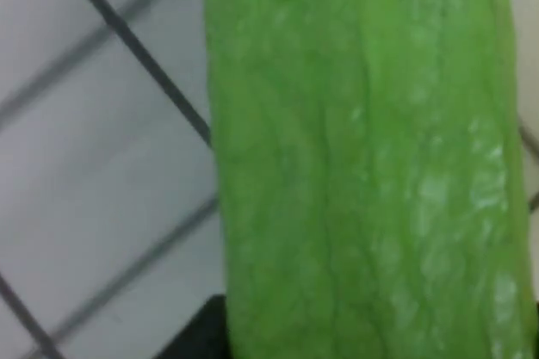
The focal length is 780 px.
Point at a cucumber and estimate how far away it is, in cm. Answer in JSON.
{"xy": [384, 318], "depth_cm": 9.0}
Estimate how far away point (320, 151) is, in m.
0.09
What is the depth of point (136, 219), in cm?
14.8
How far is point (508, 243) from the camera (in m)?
0.10
